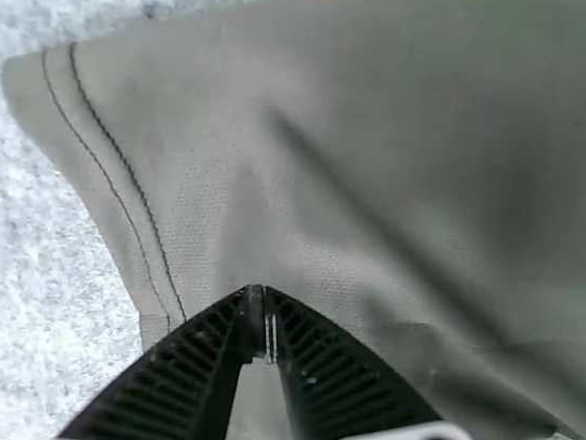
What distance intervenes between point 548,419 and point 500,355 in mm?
35

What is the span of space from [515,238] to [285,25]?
0.092m

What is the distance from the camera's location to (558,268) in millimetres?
152

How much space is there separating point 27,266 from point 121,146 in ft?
0.192

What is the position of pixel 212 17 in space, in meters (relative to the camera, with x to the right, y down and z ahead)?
(-0.020, -0.051, 0.123)

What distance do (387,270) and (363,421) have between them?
7.1 cm

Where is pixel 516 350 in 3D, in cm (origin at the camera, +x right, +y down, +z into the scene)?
(7.5, 4.4, 16.6)

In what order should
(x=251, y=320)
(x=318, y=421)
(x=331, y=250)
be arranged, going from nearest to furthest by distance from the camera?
(x=318, y=421) < (x=251, y=320) < (x=331, y=250)

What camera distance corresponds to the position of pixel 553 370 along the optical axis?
0.550ft

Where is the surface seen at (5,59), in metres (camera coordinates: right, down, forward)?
(-0.077, -0.043, 0.130)

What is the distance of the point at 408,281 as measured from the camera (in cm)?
15.3

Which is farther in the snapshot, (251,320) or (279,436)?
(279,436)

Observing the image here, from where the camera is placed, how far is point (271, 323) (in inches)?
4.68

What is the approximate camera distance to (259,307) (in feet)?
0.410

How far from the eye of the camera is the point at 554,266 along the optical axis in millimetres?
152

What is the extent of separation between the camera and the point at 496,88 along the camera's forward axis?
0.424ft

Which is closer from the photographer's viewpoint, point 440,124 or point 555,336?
point 440,124

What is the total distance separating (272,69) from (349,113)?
0.024 metres

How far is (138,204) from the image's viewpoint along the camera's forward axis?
14.3cm

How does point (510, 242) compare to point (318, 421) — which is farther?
point (510, 242)

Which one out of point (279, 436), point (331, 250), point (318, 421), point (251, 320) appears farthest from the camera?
point (279, 436)

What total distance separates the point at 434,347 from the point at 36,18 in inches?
6.06

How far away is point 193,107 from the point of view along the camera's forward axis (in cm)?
13.2
